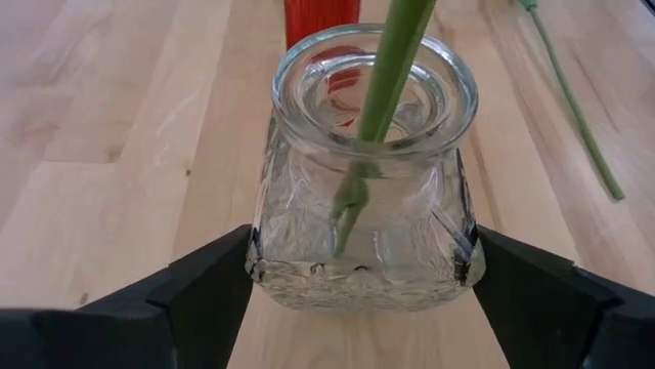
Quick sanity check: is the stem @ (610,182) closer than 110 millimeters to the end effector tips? Nope.
